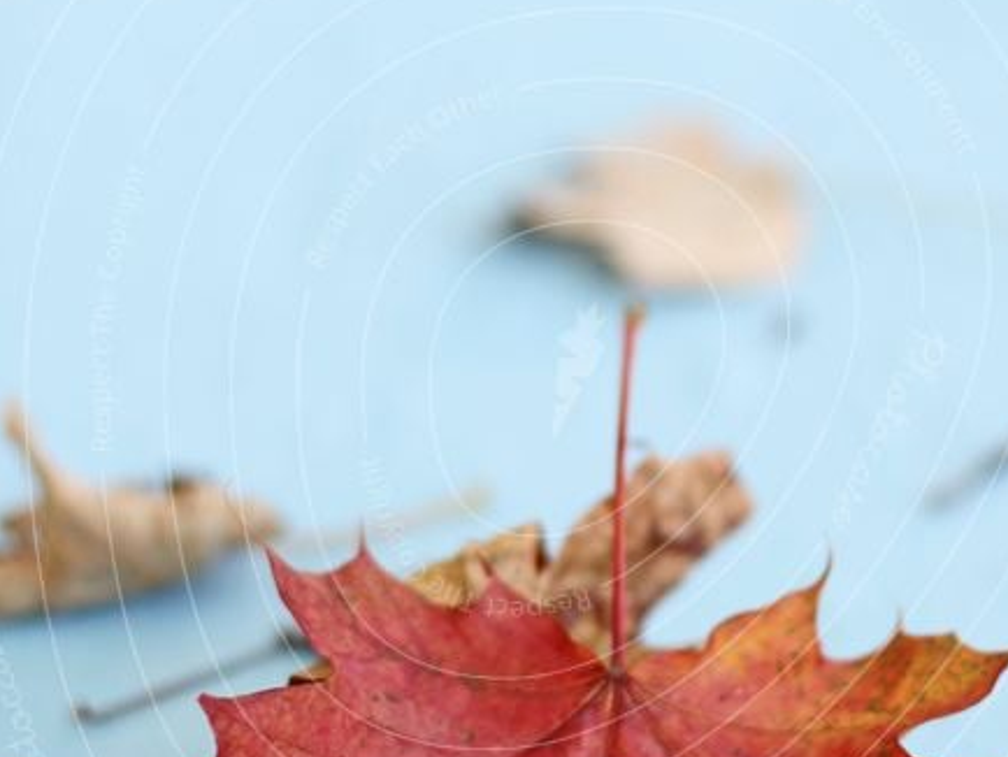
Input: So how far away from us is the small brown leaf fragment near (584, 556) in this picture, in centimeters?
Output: In this image, the depth of the small brown leaf fragment near (584, 556) is roughly 45.3 cm.
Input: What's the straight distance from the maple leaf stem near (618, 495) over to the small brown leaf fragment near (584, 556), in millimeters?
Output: The segment joining the maple leaf stem near (618, 495) and the small brown leaf fragment near (584, 556) has a length of 46 mm.
